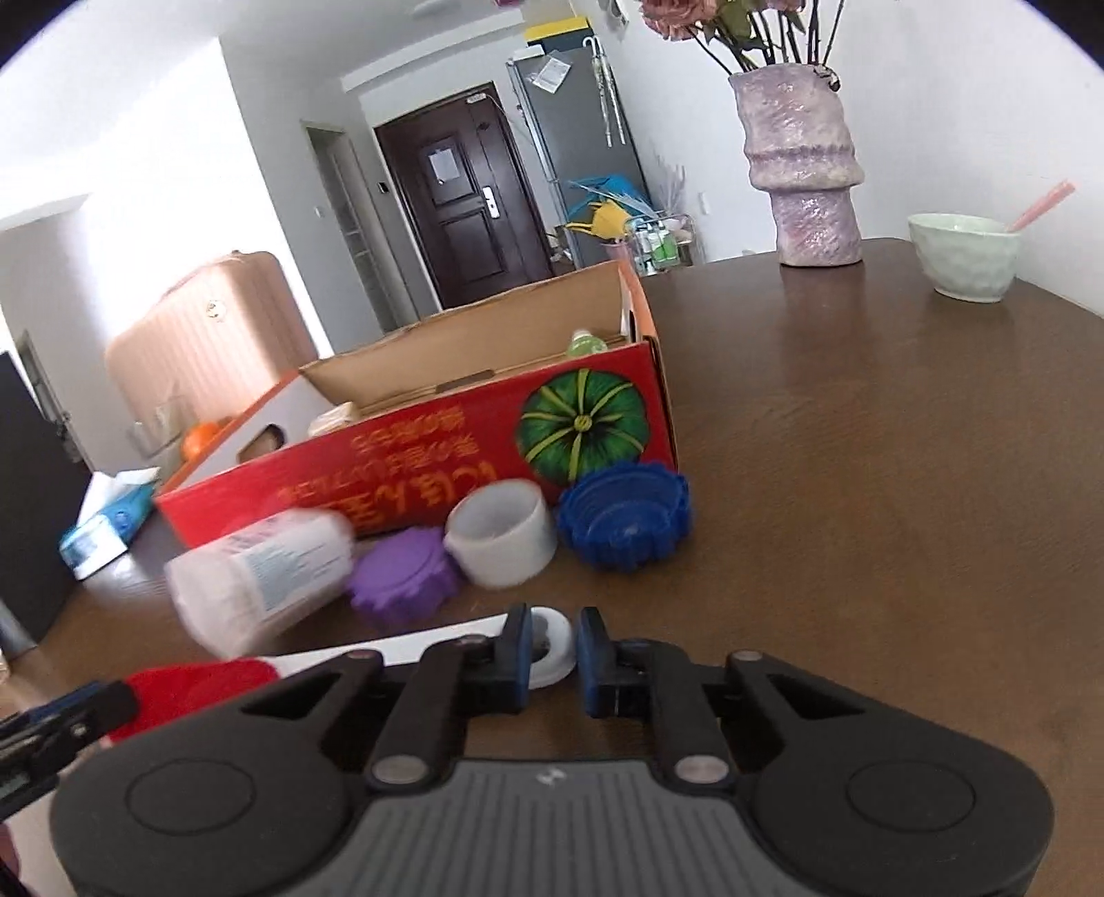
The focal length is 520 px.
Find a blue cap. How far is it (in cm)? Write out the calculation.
Location: (625, 515)
Endpoints: (562, 539), (689, 493)
Apparent size = sqrt((689 - 562)^2 + (539 - 493)^2) = 135 px
Actual size ≈ 5.2 cm
Depth = focal length * actual size / apparent size = 520 * 5.2 / 135 = 20.0 cm
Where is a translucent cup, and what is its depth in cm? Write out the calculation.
Location: (501, 532)
Endpoints: (452, 557), (550, 514)
Apparent size = sqrt((550 - 452)^2 + (557 - 514)^2) = 107 px
Actual size ≈ 4.4 cm
Depth = focal length * actual size / apparent size = 520 * 4.4 / 107 = 21.4 cm
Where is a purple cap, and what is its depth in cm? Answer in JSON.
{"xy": [404, 577], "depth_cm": 21.1}
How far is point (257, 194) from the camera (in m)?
2.118
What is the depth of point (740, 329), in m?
0.378
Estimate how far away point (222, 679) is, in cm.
15.9
